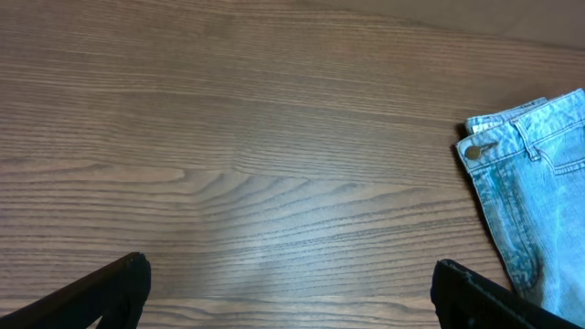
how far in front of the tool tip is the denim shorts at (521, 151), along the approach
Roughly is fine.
In the gripper's forward direction, the gap from the tips to the denim shorts at (521, 151) measures 26 cm.
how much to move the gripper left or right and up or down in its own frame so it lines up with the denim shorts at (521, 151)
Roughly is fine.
To line the gripper up with the denim shorts at (521, 151) in its own frame, it should move 27 cm to the right and 7 cm down.
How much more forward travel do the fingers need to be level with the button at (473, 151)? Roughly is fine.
The axial distance from the jaws to the button at (473, 151) is 26 cm.
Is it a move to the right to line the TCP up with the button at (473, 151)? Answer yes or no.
Yes.
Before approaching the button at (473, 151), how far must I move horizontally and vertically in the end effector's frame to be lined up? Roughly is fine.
To center the button at (473, 151) on the tool axis, the gripper moves 22 cm to the right and 7 cm down.
